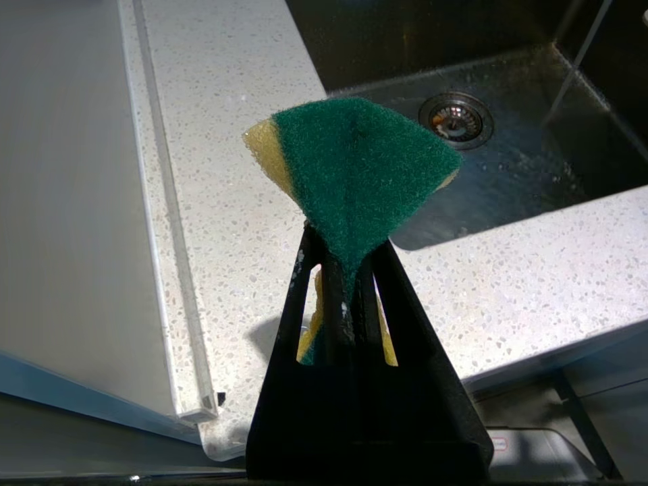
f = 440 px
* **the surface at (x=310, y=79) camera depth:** 13.1 inches
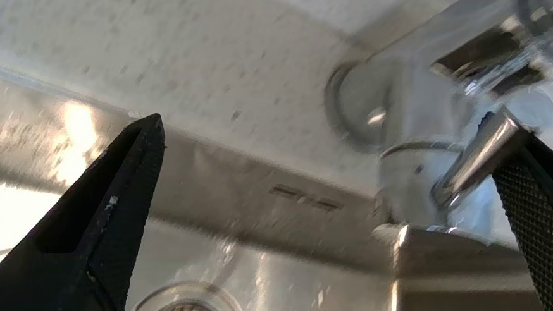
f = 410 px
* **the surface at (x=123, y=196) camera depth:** 3.5 inches
